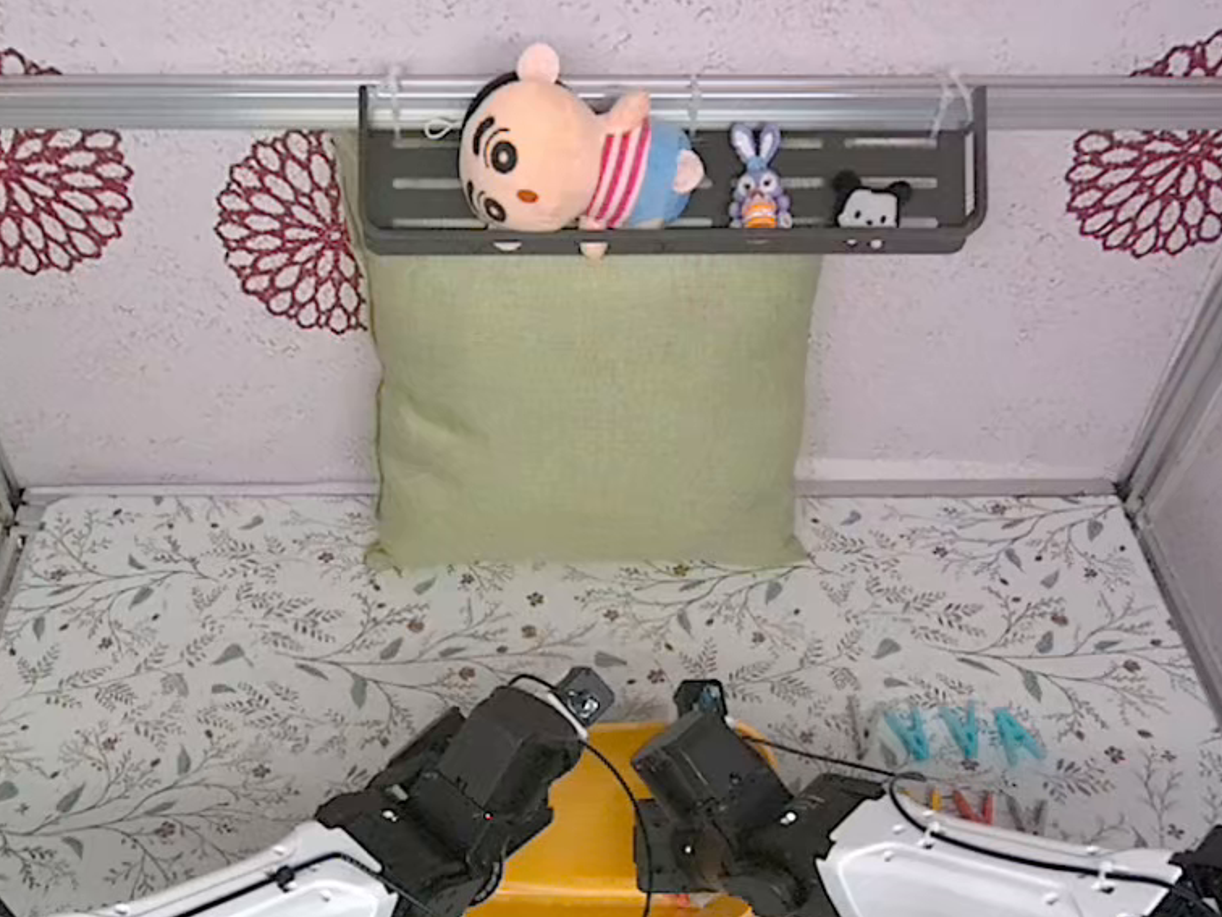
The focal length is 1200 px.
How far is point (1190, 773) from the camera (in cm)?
103.0
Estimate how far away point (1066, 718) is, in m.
1.064
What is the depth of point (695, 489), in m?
1.078
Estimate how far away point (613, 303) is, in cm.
97.6
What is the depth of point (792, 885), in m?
0.661
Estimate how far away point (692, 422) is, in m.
1.036
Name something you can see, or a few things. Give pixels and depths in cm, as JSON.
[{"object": "green square pillow", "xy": [543, 408], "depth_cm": 103.1}]
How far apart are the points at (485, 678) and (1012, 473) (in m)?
0.623
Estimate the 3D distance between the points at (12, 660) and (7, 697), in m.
0.039
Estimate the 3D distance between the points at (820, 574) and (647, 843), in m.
0.449
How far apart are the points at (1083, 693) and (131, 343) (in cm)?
94.2
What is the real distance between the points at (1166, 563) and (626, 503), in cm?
60.3
